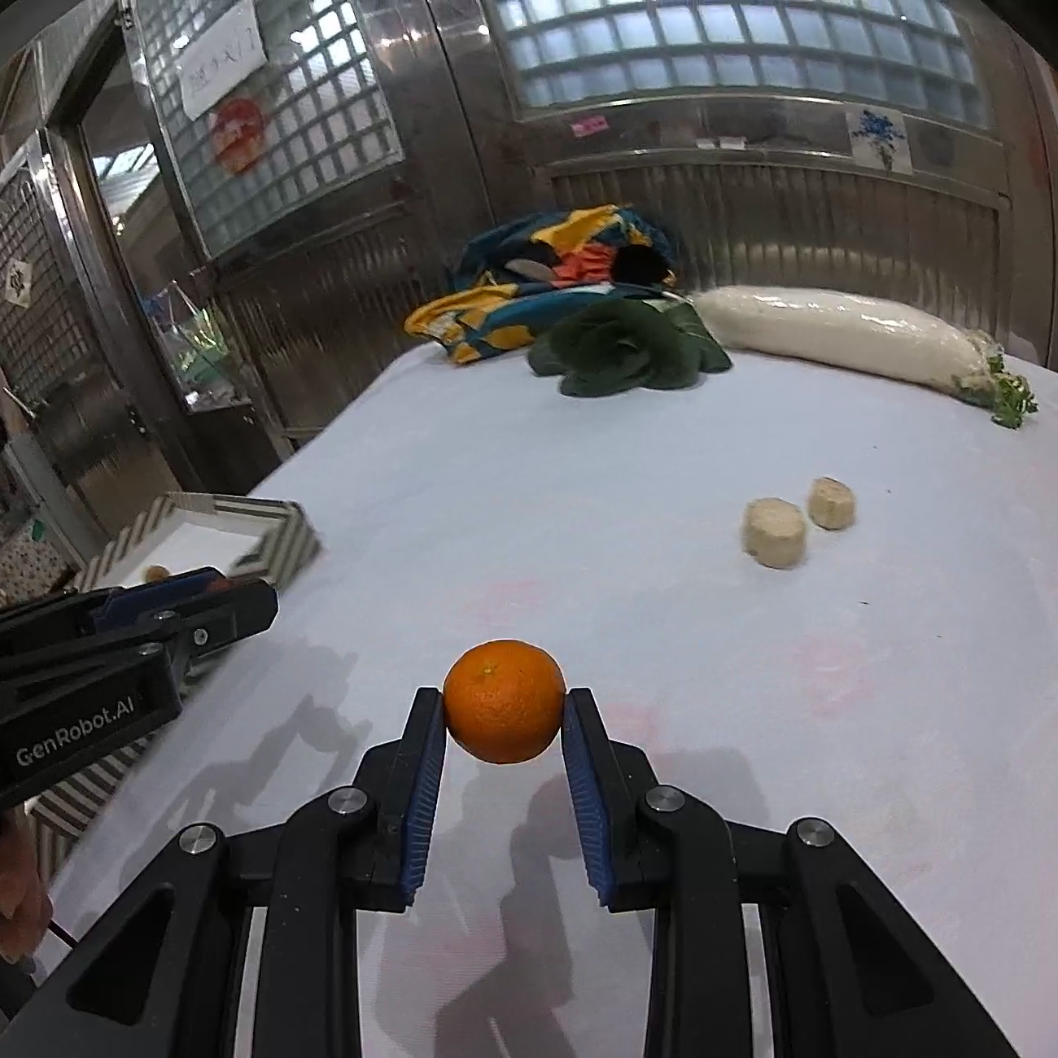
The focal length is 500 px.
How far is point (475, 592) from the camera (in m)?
0.249
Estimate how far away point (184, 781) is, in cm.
19.8
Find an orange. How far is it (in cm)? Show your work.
Location: (505, 688)
Endpoints: (504, 640), (504, 762)
Size in pixels = 762 - 640 = 122 px
Actual size: about 3.0 cm
Depth = focal length * actual size / size in pixels = 500 * 3.0 / 122 = 12.3 cm
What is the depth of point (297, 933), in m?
0.049
